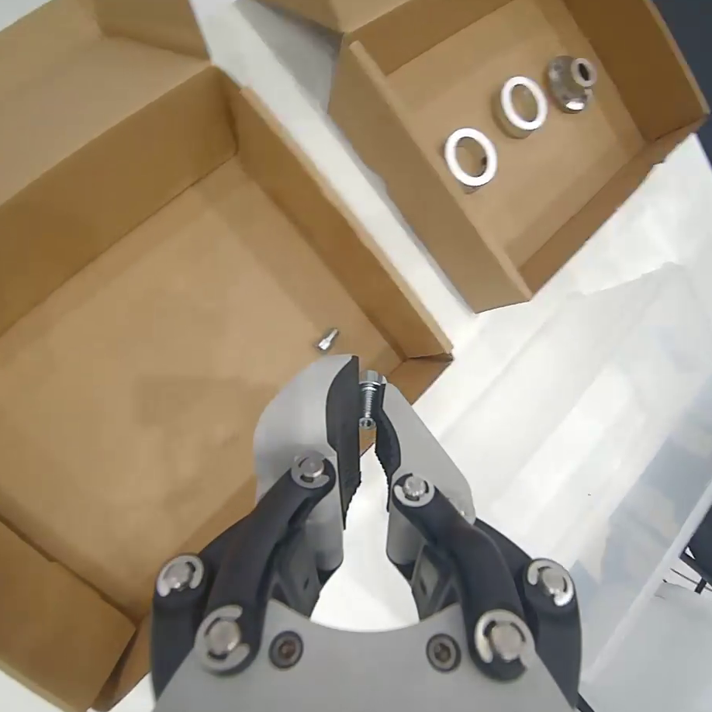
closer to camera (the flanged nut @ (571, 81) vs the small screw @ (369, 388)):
the small screw
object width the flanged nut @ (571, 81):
1.6 in
